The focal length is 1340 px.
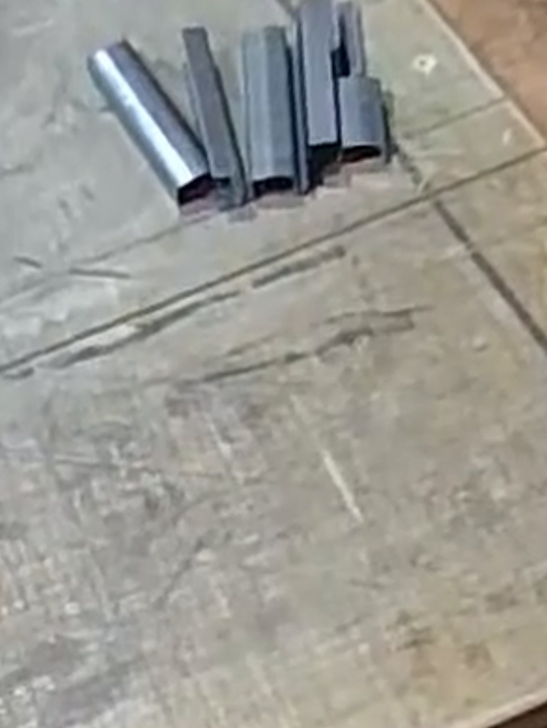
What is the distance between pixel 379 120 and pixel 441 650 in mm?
144

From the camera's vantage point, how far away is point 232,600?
0.277 m

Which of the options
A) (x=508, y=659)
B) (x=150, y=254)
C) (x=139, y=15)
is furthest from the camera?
(x=139, y=15)

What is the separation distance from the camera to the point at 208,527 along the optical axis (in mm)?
288

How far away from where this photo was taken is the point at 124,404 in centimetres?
30.8

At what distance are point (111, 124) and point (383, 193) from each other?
2.93 inches

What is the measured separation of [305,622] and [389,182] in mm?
124

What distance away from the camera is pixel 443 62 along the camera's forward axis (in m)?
0.374

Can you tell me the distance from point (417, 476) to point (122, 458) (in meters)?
0.065

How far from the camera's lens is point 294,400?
308 millimetres

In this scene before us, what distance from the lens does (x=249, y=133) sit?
13.73 inches

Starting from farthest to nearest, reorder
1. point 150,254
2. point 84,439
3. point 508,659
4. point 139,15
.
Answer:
1. point 139,15
2. point 150,254
3. point 84,439
4. point 508,659

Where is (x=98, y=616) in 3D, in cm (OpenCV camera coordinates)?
(-3.6, 5.3, 27.5)

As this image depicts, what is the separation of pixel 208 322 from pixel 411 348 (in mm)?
48

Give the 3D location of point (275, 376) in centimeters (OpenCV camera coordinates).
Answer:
(0.0, 0.3, 31.2)

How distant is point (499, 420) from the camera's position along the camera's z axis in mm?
305

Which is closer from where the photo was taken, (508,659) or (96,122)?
(508,659)

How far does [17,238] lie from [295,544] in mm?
111

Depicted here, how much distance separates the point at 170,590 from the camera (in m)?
0.278

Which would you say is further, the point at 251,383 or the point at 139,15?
the point at 139,15

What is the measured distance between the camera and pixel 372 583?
0.280 metres

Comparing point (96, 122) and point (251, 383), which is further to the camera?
point (96, 122)

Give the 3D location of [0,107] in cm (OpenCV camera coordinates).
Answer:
(-7.3, -6.8, 36.4)
